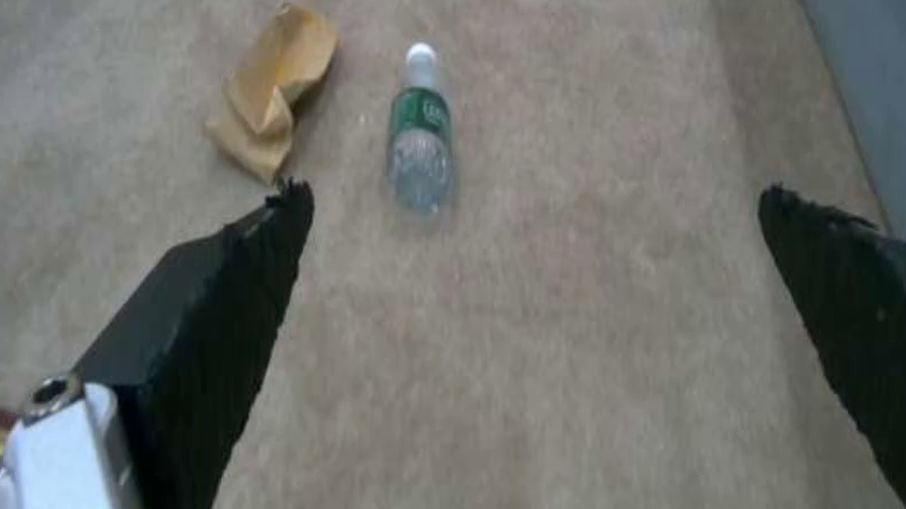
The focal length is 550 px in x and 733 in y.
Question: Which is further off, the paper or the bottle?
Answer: the paper

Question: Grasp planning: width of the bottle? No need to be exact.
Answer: 5 centimetres

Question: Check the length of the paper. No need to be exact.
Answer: 16 centimetres

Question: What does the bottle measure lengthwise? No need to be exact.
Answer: 15 centimetres

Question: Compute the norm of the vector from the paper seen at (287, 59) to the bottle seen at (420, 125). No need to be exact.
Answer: 17 centimetres

